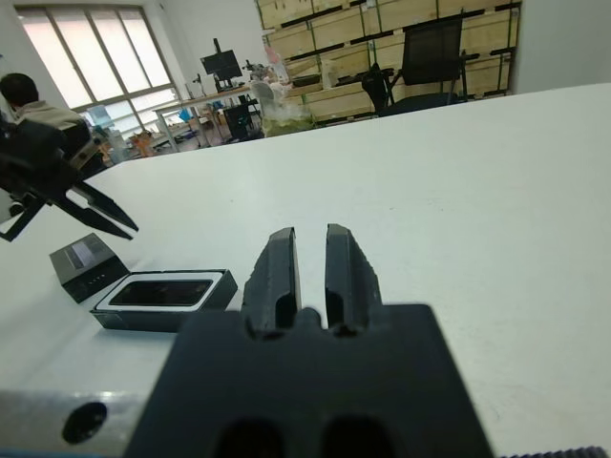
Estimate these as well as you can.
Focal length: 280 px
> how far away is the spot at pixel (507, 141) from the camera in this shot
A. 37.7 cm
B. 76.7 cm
A. 37.7 cm
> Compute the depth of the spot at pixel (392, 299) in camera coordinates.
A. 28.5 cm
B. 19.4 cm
B. 19.4 cm
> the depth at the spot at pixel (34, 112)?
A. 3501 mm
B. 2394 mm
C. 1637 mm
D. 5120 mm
C. 1637 mm
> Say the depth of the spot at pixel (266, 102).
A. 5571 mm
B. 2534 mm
B. 2534 mm
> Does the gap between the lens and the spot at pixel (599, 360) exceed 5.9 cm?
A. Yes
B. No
A. Yes
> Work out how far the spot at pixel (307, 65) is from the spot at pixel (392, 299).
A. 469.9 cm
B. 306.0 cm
B. 306.0 cm
